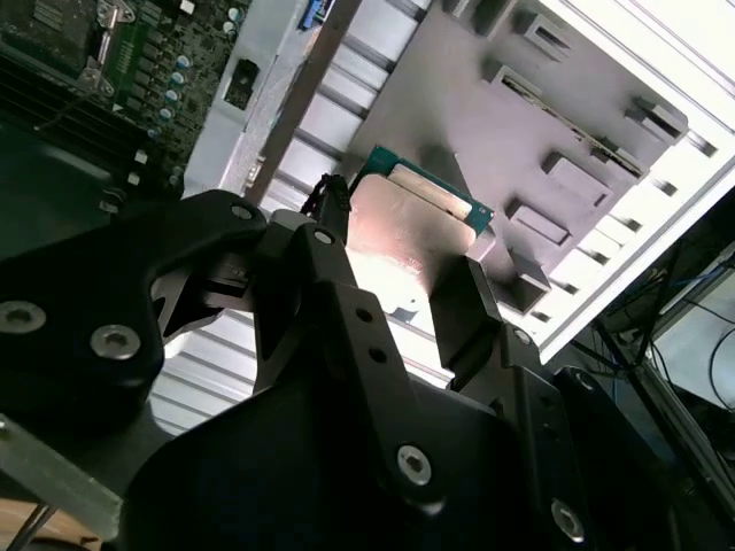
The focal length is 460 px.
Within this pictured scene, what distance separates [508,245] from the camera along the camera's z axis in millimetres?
407

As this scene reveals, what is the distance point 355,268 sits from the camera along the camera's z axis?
0.152 metres

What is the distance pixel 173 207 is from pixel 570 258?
0.397 meters

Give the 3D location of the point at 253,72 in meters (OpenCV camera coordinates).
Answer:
(-0.046, -0.081, 0.185)

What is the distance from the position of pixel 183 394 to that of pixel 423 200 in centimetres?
47.4

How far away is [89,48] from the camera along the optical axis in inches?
12.46

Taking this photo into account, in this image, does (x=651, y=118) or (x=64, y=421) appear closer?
(x=64, y=421)

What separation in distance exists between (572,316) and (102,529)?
18.24 inches

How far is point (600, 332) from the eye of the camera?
1.293 meters

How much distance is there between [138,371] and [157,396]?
1.718 feet

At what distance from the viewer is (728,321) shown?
4.303 feet

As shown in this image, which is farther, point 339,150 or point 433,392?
point 339,150

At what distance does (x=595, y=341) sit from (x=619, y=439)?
4.687 ft

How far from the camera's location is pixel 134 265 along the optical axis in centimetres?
7.8

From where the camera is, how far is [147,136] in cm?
34.9

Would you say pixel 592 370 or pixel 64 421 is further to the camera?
pixel 592 370

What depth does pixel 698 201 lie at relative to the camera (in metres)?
0.387

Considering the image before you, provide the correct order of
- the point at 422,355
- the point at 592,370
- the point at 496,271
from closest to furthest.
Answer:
the point at 496,271, the point at 422,355, the point at 592,370

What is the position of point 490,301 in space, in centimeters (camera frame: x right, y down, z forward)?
(3.7, 0.9, 13.5)

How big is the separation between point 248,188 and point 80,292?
31.4cm

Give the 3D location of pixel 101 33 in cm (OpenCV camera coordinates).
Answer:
(-18.3, -16.5, 31.2)

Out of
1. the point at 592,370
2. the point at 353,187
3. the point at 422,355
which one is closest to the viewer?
the point at 353,187

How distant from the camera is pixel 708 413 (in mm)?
1644
